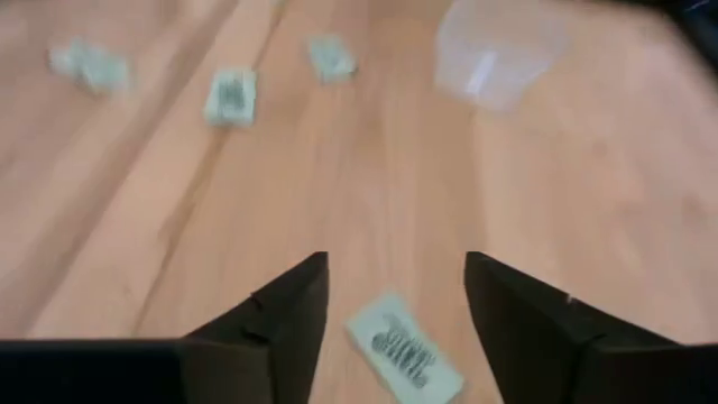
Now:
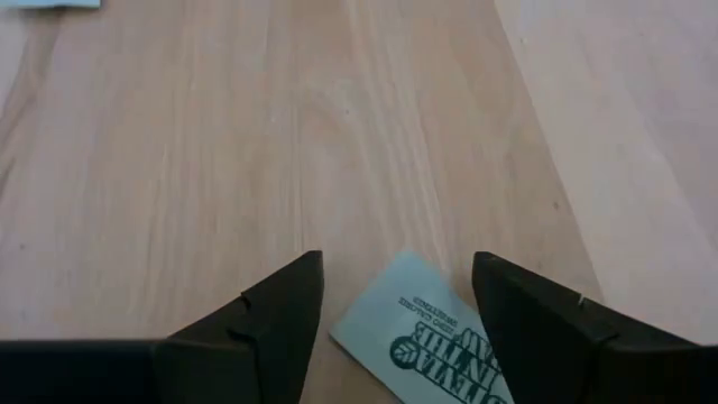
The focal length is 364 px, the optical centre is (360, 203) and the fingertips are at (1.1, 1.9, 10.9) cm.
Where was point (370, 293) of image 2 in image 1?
[366, 309]
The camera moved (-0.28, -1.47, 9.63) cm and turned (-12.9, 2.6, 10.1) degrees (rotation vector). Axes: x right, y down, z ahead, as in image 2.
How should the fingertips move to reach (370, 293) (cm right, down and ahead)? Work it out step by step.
Same point in image 1: (366, 309)
Lens distortion: small
Corrected for the turn = (366, 309) rotated by (12.9, -2.6, -10.1) degrees = (360, 223)
Parallax in y = 223 − 293 = -70 px
Pixels from centre = 223 − 203 = 20 px
Depth = (focal length × move down − pixels from centre × move ahead) ÷ parallax = (364 × (-1.47) − 20 × 9.63) ÷ (-70) = (-535.08 − 192.6) ÷ (-70) = -727.68 ÷ (-70) = 10.4 cm
Right of the camera = (x − centre x) × depth ÷ focal length = (370 − 360) × 10.4 ÷ 364 = 0.3 cm
Down from the camera = (y − centre y) × depth ÷ focal length = (293 − 203) × 10.4 ÷ 364 = 2.6 cm
Offset = (right, down, depth) − fingertips = (0.3, 2.6, 10.4) − (1.1, 1.9, 10.9) = (-0.8, 0.7, -0.5) cm
If I closed now, would that point be between the fingertips? yes
